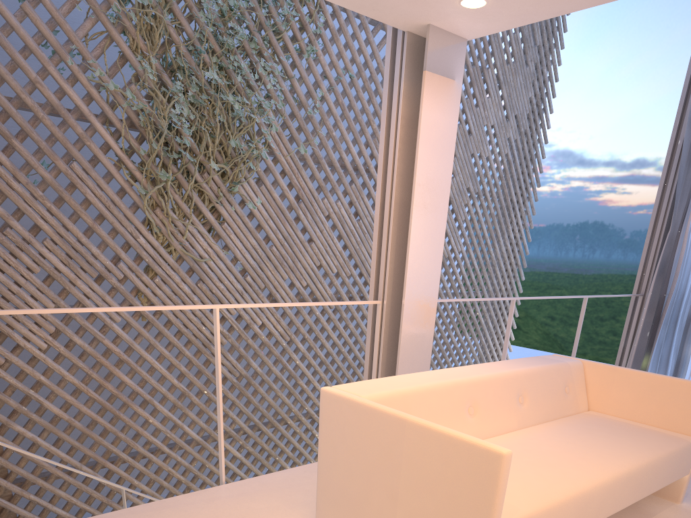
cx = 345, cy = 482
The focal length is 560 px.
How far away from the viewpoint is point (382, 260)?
5.56 feet

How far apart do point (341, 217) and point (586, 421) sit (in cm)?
243

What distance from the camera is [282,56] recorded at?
281cm

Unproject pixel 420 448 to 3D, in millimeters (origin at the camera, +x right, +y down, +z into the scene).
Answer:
(140, -63, 1044)

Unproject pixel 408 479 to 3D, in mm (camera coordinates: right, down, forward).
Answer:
(123, -6, 1085)

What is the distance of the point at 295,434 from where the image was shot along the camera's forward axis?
379 cm

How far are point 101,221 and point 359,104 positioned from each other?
3.19 meters

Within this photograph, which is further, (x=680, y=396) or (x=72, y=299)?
(x=72, y=299)

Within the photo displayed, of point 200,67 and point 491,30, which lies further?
point 200,67

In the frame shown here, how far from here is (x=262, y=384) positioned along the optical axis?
3.45 metres

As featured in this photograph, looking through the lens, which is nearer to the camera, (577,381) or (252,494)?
(252,494)

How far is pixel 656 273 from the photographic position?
270cm

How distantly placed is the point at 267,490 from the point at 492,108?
403 cm

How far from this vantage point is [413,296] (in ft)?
5.51

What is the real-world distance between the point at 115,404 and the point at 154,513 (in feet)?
10.3

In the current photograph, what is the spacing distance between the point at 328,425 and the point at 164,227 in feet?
6.43

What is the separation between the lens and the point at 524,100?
4405 mm

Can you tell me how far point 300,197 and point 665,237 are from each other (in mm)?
1936

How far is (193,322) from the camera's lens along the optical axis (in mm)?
2917

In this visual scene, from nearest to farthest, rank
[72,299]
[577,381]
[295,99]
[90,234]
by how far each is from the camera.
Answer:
[577,381] → [90,234] → [295,99] → [72,299]

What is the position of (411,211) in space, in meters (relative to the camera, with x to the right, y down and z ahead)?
(0.19, -0.77, 1.57)

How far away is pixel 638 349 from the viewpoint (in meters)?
2.82

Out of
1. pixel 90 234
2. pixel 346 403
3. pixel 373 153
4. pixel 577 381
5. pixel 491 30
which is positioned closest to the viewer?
pixel 346 403
